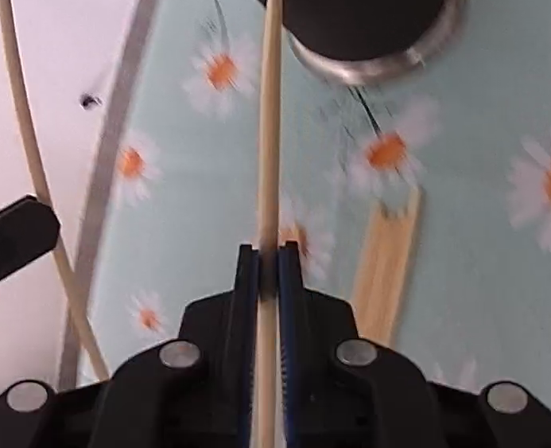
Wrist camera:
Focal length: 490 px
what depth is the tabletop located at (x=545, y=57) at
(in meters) 0.223
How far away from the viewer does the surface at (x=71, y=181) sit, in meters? 1.530
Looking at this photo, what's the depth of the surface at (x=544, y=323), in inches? 8.3
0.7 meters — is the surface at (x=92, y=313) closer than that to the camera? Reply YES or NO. YES
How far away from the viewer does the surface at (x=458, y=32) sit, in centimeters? 24.9
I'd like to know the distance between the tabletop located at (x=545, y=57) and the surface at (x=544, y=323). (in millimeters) 139
